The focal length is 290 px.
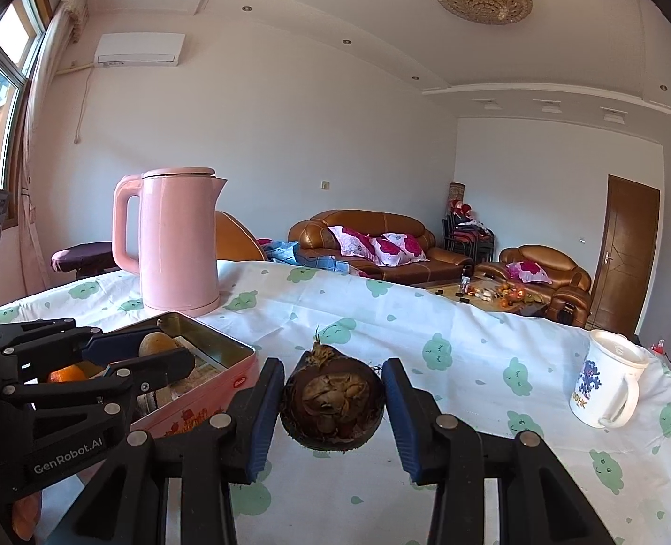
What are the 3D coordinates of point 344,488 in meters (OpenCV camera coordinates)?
(0.007, 0.151, 0.162)

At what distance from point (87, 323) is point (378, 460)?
17.18 inches

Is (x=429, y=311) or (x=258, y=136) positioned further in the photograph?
(x=258, y=136)

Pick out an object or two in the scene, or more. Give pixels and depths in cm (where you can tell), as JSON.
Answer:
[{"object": "dark brown mangosteen", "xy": [331, 403], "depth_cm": 9.6}, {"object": "white mug", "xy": [607, 384]}, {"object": "box", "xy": [216, 381], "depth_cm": 20.3}]

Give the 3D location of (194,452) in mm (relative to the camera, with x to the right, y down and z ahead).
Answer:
(-36, 46, 57)

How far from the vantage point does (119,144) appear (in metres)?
1.701

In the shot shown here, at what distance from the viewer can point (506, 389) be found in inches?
11.45

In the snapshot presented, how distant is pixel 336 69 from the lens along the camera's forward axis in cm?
269.9

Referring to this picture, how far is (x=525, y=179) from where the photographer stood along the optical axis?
339.0 centimetres

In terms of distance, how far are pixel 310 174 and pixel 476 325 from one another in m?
2.760

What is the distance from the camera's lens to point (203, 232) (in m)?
0.403

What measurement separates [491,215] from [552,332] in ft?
13.820

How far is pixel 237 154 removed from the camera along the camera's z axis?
2373 mm

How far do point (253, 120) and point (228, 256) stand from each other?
176.5 cm

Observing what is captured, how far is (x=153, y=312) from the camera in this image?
382mm

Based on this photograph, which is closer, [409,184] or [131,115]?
[131,115]

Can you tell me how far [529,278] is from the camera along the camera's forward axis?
8.878 feet

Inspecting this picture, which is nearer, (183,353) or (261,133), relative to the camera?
(183,353)
